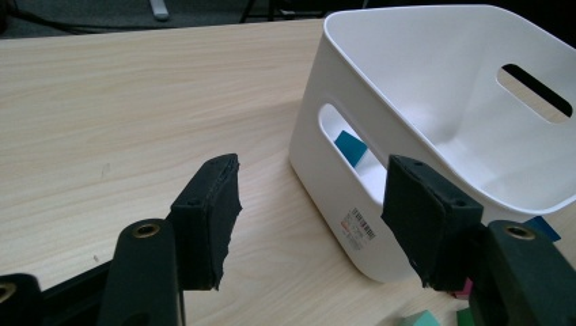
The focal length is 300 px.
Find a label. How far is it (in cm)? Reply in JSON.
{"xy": [359, 234], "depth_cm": 22.5}
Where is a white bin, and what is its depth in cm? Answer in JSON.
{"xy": [405, 88], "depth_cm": 34.9}
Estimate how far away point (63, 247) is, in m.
0.217
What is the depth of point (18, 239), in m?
0.214
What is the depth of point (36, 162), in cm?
25.2
